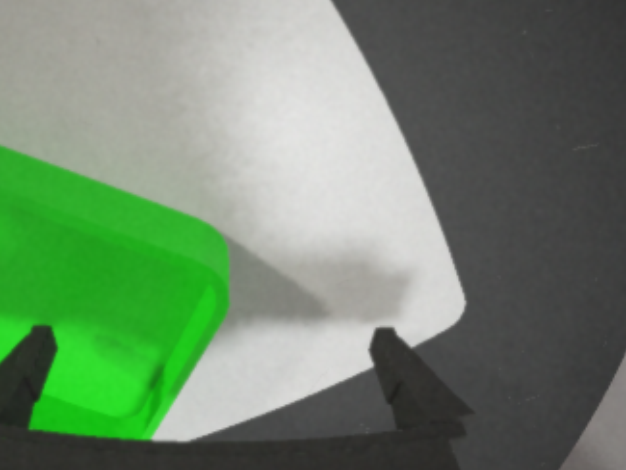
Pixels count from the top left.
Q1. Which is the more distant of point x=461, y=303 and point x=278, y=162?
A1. point x=461, y=303

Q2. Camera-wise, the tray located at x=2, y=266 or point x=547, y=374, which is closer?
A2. tray located at x=2, y=266

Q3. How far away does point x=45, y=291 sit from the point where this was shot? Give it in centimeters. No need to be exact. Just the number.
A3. 12

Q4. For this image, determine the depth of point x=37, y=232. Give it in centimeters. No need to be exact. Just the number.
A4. 11

